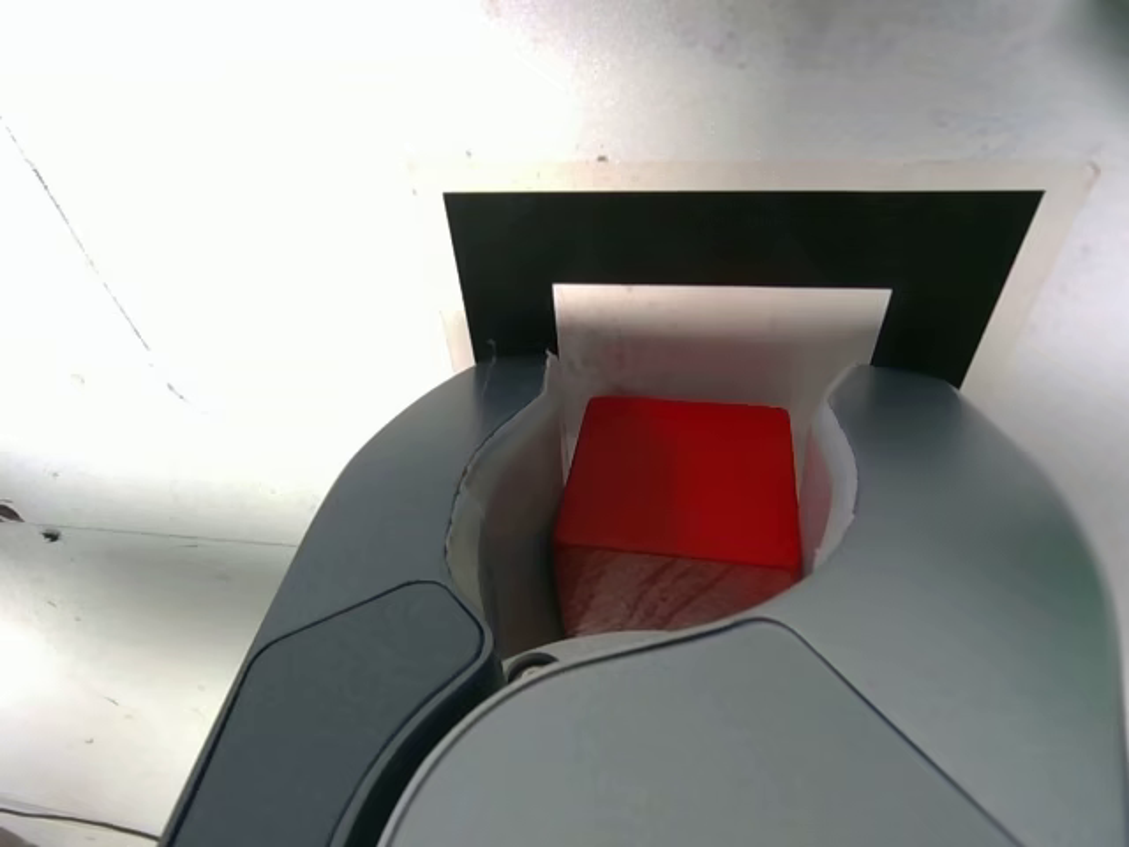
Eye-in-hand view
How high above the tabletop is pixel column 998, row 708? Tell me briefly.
Pixel column 998, row 708 is 8.3 centimetres above the tabletop.

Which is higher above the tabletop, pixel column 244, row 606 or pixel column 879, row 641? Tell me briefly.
The one that's higher is pixel column 879, row 641.

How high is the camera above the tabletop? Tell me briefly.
The lens's height over the tabletop is 11.1 centimetres.

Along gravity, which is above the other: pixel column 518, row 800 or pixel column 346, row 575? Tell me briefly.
Of pixel column 518, row 800 and pixel column 346, row 575, pixel column 518, row 800 is higher.

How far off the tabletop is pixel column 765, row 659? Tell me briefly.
Relative to the tabletop, the height of pixel column 765, row 659 is 8.0 centimetres.

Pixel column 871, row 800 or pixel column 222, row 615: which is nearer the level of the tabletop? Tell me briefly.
Of pixel column 871, row 800 and pixel column 222, row 615, pixel column 222, row 615 is lower.

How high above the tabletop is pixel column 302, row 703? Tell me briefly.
Pixel column 302, row 703 is 8.6 centimetres above the tabletop.

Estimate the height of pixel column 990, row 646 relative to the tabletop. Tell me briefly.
Relative to the tabletop, the height of pixel column 990, row 646 is 7.7 centimetres.

